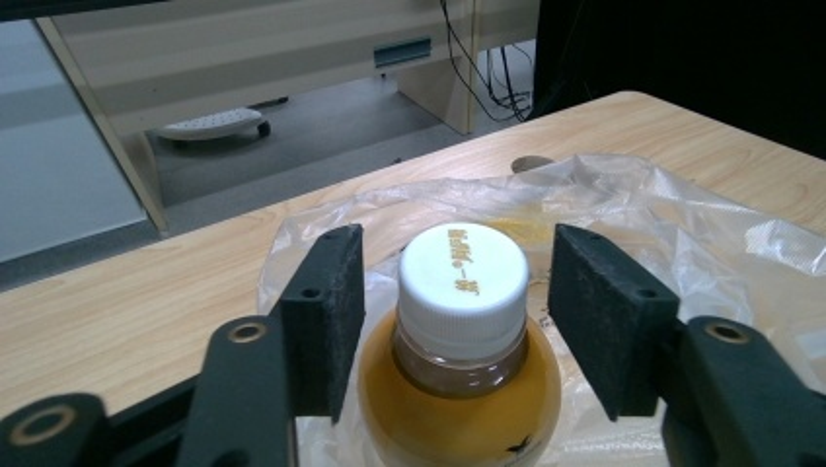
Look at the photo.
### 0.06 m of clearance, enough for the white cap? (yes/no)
yes

